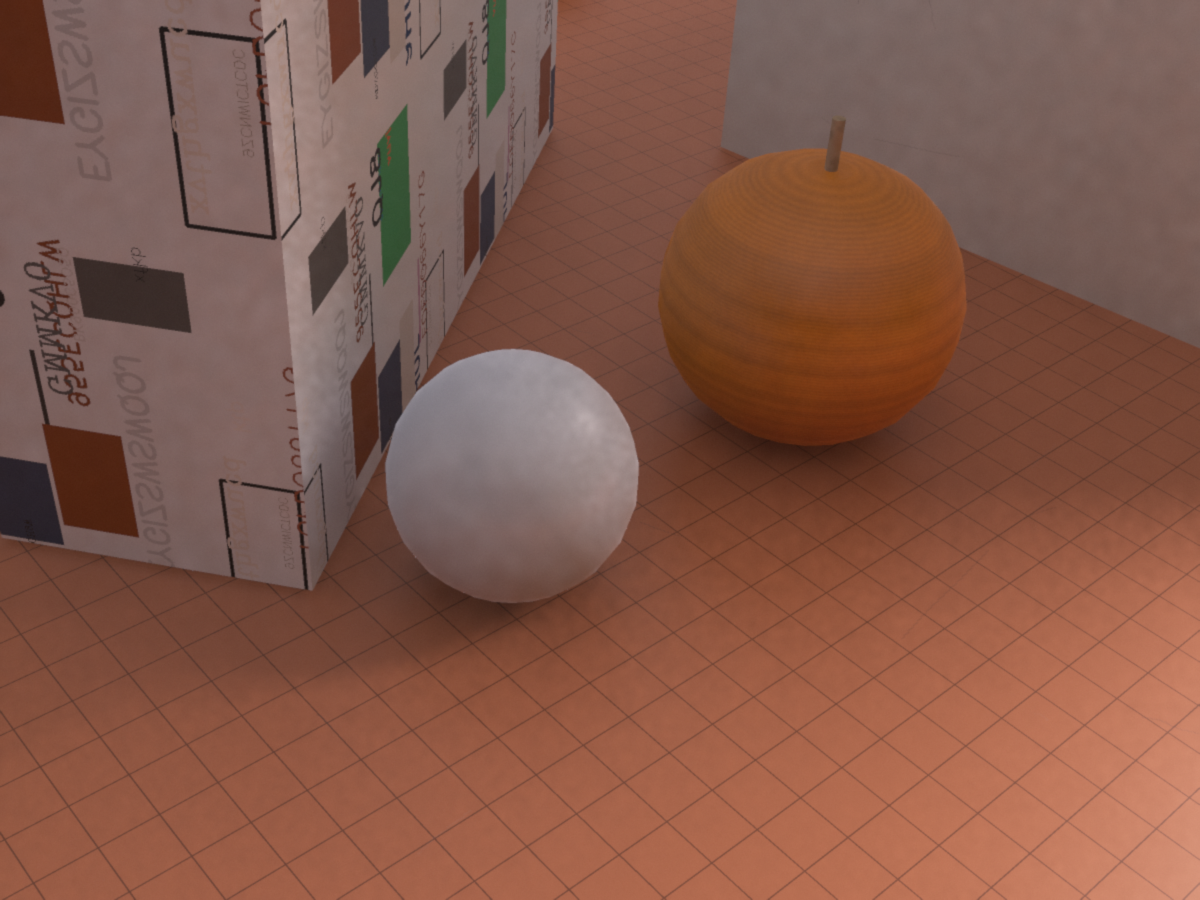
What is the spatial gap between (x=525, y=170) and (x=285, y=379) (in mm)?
168

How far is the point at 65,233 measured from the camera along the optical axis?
0.709 feet

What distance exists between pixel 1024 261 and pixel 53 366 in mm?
230

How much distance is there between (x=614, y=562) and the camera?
0.262m

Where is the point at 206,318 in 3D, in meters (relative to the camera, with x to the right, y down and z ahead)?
(-0.060, -0.020, 0.221)

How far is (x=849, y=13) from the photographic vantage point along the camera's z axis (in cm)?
35.9

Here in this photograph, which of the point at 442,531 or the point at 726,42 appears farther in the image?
the point at 726,42

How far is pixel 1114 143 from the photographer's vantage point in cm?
32.6

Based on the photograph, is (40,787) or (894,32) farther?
(894,32)

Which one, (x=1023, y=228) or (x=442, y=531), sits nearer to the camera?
(x=442, y=531)

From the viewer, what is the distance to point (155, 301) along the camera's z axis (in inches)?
8.68

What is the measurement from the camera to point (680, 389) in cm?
30.8

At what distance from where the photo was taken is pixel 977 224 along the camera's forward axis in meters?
0.359

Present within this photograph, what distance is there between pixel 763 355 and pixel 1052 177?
118 mm

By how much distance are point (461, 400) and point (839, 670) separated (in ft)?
0.255

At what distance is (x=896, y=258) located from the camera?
260 mm

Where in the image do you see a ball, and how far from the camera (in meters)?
(512, 476), 0.225 meters

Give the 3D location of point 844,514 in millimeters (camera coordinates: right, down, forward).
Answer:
(47, 12, 277)
